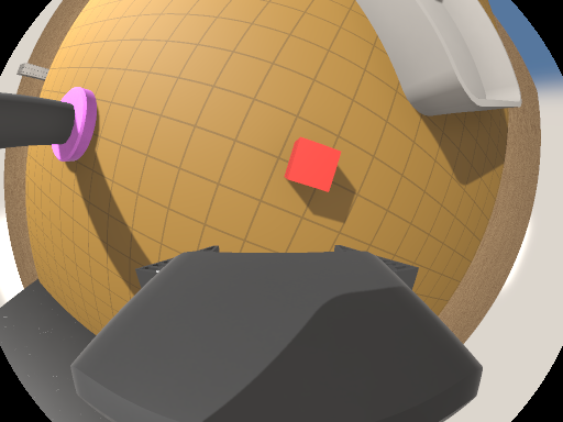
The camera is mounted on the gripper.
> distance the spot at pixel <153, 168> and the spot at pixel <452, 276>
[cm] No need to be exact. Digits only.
41
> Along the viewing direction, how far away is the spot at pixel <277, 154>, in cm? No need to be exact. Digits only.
15
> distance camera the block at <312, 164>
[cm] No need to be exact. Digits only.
13
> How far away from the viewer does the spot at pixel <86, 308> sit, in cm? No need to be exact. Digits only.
18
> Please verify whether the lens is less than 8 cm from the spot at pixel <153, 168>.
No.
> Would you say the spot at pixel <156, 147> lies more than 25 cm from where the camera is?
No.
